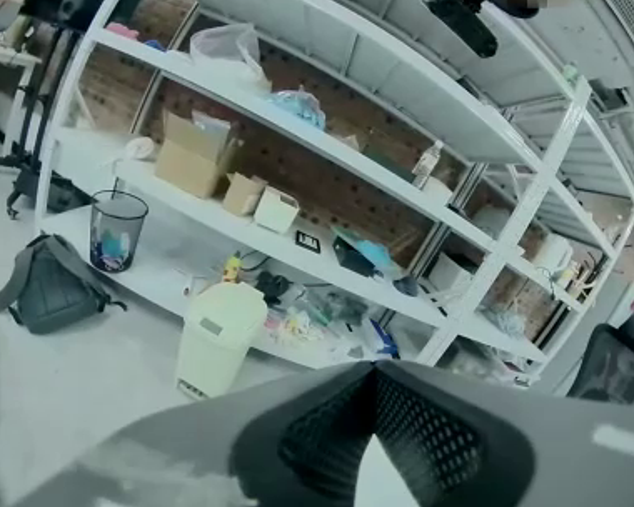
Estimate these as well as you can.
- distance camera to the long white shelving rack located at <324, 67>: 110 cm
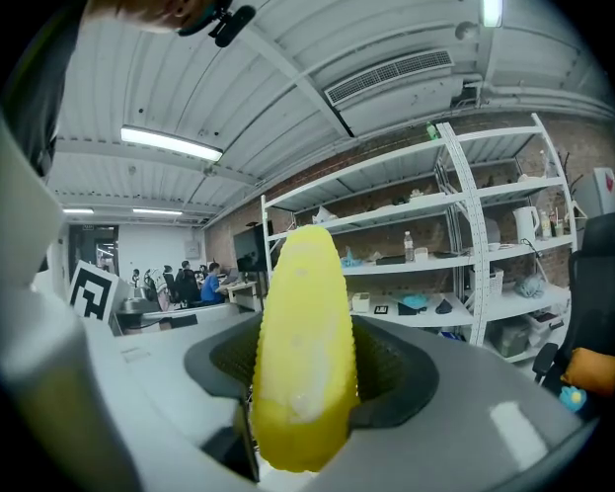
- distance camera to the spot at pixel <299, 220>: 216 cm
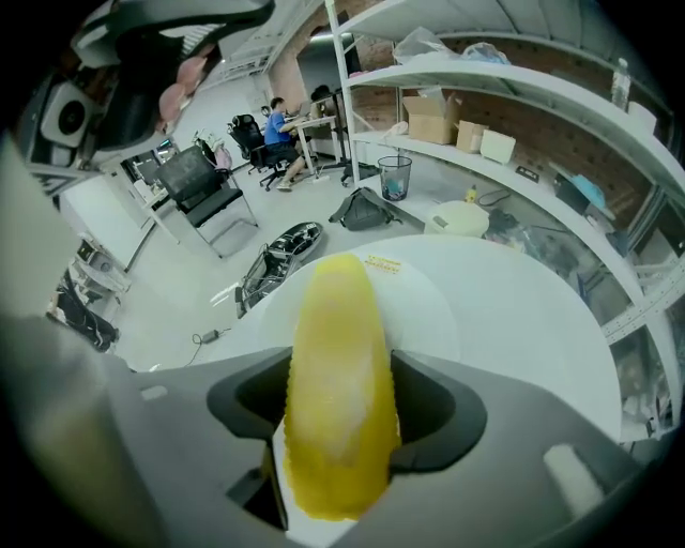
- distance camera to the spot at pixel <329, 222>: 129 cm
